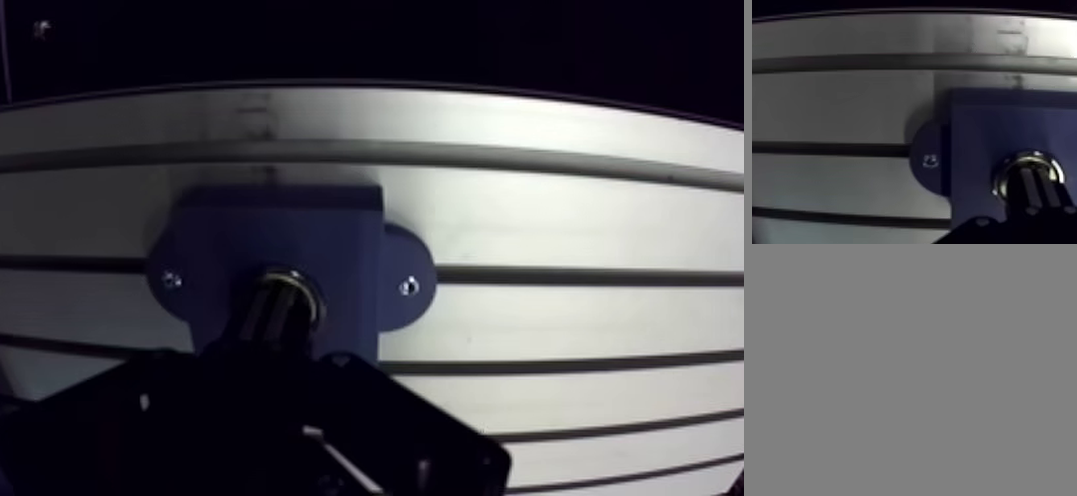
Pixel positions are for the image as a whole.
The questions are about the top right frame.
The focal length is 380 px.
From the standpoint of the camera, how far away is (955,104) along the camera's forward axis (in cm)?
16.8

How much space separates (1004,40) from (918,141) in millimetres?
66

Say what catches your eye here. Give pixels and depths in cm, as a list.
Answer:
- bearing [1029, 160]: 16.8 cm

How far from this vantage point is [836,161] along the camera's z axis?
21.7 centimetres

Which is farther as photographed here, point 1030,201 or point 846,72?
point 846,72

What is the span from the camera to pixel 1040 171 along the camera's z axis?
0.162 meters

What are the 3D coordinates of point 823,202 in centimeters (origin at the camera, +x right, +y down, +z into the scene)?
(-5.8, 4.9, 23.0)

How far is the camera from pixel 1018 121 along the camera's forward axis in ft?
0.549

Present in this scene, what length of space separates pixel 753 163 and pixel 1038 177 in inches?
6.72

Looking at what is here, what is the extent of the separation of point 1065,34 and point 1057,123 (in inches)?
1.75

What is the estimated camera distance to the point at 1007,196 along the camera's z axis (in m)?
0.161

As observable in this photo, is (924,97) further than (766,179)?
No

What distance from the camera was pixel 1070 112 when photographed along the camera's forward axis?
0.163m

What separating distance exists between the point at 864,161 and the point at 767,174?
2.67 inches

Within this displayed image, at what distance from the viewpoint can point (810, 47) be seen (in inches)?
7.47

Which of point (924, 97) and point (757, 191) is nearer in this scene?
point (924, 97)

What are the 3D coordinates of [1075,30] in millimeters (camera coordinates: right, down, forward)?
(76, -45, 168)

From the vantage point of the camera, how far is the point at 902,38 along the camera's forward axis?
0.597ft
